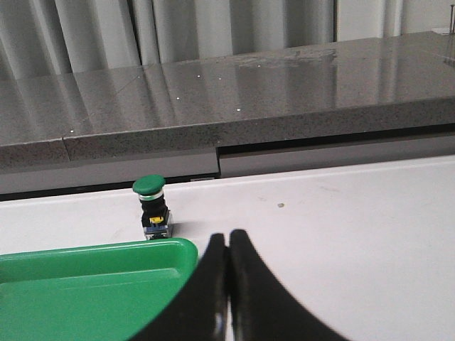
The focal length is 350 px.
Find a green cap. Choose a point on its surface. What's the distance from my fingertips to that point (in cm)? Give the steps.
Where the fingertips would meet: pixel (234, 258), depth ≈ 11.7 cm
Green cap: pixel (149, 185), depth ≈ 40.1 cm
Ahead = object depth − fingertip depth = 40.1 − 11.7 = 28.4 cm
Right of the fingertips ≈ -9.0 cm
Down from the fingertips ≈ -0.6 cm
Distance = √(ahead² + right² + down²) = √(28.4² + (-9.0)² + (-0.6)²) = 29.8 cm
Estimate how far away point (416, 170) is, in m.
0.52
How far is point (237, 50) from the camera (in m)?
1.05
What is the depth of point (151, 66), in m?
1.03
